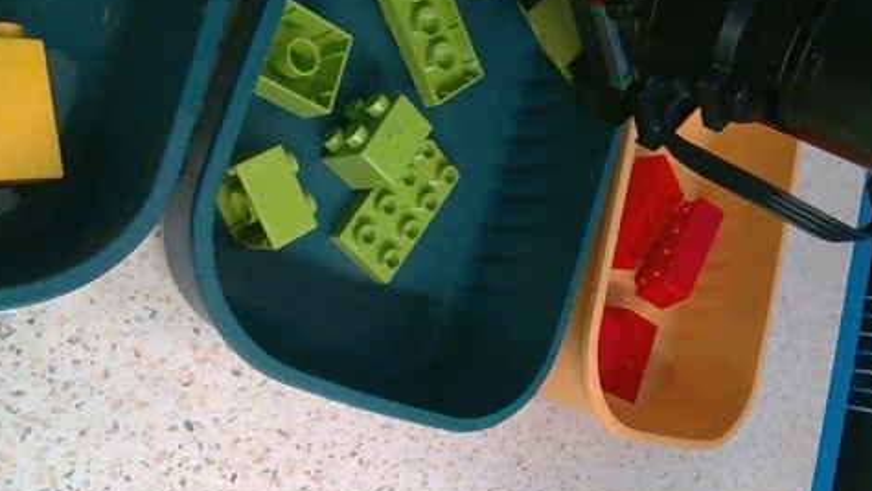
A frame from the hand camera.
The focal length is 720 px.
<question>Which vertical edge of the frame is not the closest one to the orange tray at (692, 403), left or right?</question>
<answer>left</answer>
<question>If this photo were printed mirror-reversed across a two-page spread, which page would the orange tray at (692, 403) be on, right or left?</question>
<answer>left</answer>
